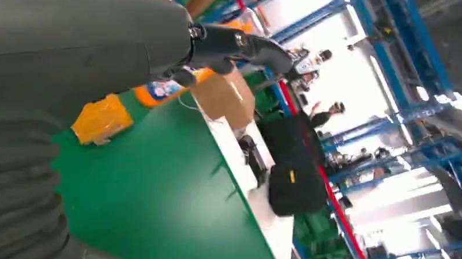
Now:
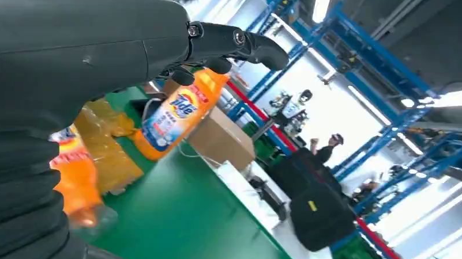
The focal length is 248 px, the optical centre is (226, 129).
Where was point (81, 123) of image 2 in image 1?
hidden
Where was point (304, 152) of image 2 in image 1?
[301, 117]
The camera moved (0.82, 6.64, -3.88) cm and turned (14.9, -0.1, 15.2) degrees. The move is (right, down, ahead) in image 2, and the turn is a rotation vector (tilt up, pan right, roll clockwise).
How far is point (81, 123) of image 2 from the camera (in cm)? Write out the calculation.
Same point in image 1: hidden, so can't triangulate
Estimated depth ≈ 45.6 cm
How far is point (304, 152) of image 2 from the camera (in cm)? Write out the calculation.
Same point in image 1: (301, 117)
Lens distortion: small
Corrected for the turn = (301, 117) rotated by (-14.9, 0.1, -15.2) degrees = (305, 162)
Disparity in y = 162 − 152 = 10 px
Pixels from centre = 162 − 129 = 33 px
Depth = (focal length × move down − pixels from centre × move ahead) ÷ disparity = (248 × 6.64 − 33 × (-3.88)) ÷ 10 = (1646.72 − (-128.04)) ÷ 10 = 1774.76 ÷ 10 = 177.5 cm
